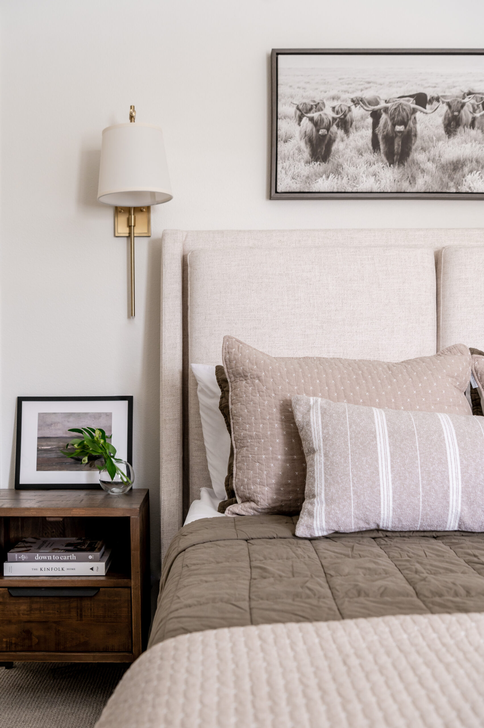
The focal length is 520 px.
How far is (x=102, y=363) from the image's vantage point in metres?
1.83

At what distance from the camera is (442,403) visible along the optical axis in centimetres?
126

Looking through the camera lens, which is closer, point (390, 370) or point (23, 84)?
point (390, 370)

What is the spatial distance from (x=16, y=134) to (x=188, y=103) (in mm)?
612

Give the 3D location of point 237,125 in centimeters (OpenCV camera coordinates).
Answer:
(-2, -84, 181)

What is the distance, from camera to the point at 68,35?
5.88ft

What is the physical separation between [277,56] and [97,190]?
778 millimetres

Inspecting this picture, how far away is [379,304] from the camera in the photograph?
5.41 ft

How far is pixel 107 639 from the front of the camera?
1455mm

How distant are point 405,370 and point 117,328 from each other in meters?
1.01

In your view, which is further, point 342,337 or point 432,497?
point 342,337

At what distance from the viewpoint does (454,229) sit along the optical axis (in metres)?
1.76

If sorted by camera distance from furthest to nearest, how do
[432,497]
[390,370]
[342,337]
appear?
[342,337]
[390,370]
[432,497]

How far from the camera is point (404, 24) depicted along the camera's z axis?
1802 millimetres

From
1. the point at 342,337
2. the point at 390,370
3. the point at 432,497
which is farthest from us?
the point at 342,337

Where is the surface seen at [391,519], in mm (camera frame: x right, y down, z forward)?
(310, 322, 1069)

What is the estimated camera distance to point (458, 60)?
5.86ft

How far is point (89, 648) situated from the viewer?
57.1 inches

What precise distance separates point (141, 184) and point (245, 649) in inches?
54.7

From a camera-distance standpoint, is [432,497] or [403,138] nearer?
[432,497]

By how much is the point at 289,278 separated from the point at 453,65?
38.1 inches

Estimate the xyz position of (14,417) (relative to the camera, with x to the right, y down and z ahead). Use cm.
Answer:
(-81, 19, 183)

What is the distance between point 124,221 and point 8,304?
1.65 ft
